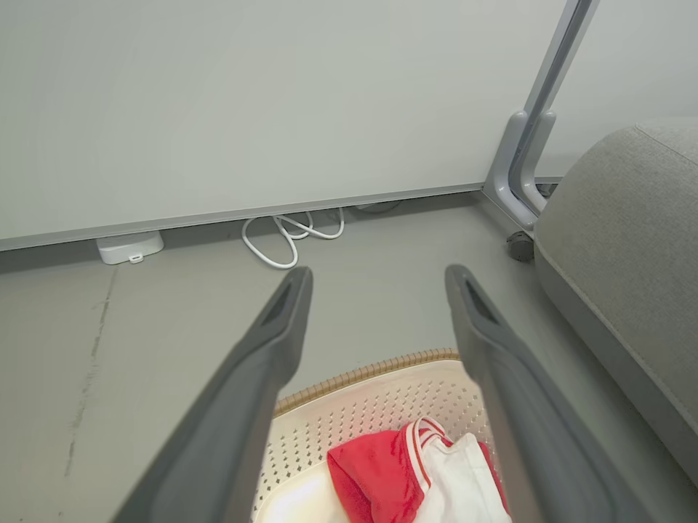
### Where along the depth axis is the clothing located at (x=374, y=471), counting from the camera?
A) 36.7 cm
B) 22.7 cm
A) 36.7 cm

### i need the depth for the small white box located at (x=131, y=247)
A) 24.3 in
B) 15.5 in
A) 24.3 in

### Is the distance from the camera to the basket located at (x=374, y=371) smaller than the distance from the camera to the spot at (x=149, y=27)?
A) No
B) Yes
B) Yes

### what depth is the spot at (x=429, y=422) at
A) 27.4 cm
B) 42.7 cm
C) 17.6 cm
B) 42.7 cm

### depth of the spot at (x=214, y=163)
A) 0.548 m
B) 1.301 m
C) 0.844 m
A) 0.548 m

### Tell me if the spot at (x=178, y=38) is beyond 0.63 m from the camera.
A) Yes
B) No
B) No

